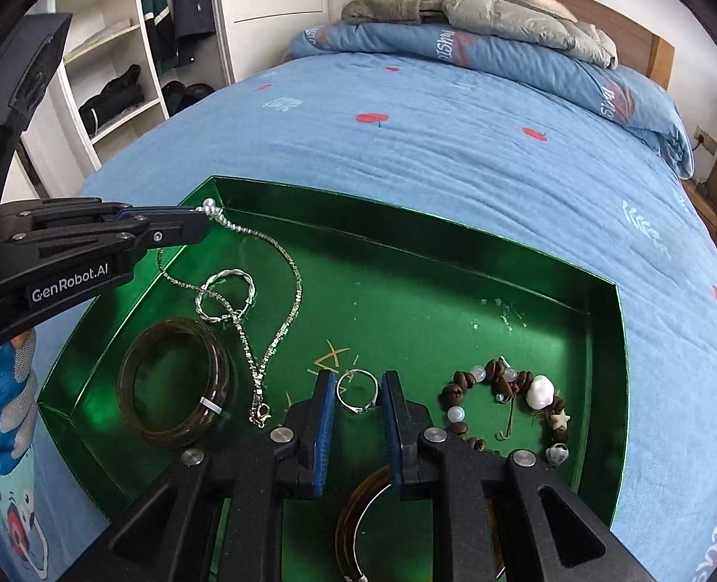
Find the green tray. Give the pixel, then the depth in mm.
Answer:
(603, 358), 119 mm

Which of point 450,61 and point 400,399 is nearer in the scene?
point 400,399

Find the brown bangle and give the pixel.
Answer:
(174, 382)

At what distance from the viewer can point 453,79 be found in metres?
0.549

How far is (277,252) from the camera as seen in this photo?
19.0 cm

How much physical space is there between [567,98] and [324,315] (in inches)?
38.67

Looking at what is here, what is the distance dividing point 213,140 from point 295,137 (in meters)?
0.138

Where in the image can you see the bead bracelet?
(507,396)

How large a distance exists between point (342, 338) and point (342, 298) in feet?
0.083

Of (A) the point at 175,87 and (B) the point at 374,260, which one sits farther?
(A) the point at 175,87

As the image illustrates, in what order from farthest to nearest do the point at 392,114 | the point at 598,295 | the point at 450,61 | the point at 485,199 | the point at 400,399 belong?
1. the point at 450,61
2. the point at 392,114
3. the point at 485,199
4. the point at 598,295
5. the point at 400,399

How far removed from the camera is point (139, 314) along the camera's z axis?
164mm

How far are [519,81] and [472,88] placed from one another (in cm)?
33.2

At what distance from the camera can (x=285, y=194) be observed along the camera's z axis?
0.191 m

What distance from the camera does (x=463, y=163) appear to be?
0.271 metres

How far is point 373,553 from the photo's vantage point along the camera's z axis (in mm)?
86

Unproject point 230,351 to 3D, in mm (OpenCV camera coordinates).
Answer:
(-70, 33, 148)

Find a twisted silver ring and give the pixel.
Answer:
[227, 293]

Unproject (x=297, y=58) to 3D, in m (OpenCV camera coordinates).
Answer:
(-0.245, -0.941, 0.893)

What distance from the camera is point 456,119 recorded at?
0.356m

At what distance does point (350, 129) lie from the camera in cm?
32.1
